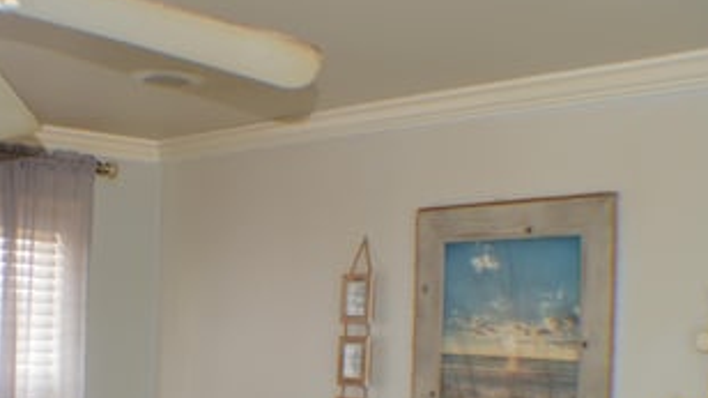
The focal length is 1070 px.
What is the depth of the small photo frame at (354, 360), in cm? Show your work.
Edges: (355, 337), (353, 384)
Real size ≈ 16.6 cm
Apparent size = √((355 − 353)² + (384 − 337)²) = 47 px
Depth = focal length × real size / apparent size = 1070 × 16.6 / 47 = 377.9 cm
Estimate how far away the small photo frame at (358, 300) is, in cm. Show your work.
Edges: (356, 275), (356, 320)
Real size ≈ 15.9 cm
Apparent size = 320 − 275 = 45 px
Depth = focal length × real size / apparent size = 1070 × 15.9 / 45 = 378.1 cm
